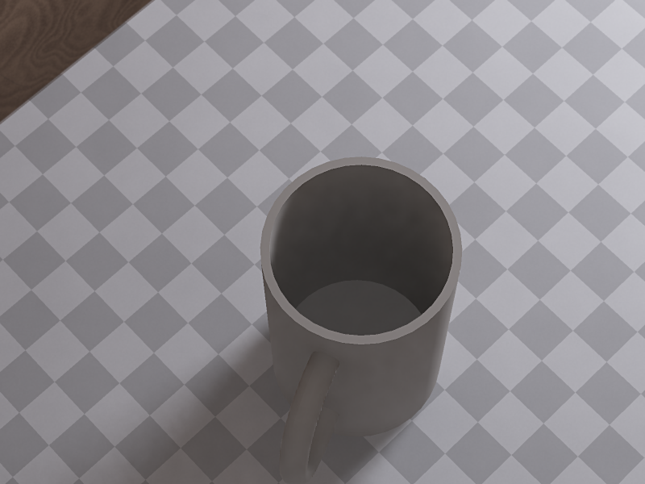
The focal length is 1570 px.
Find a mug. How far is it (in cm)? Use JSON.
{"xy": [356, 281], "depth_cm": 63.0}
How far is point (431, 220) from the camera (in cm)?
54.0
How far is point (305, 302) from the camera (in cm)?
62.7
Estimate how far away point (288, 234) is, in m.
0.551
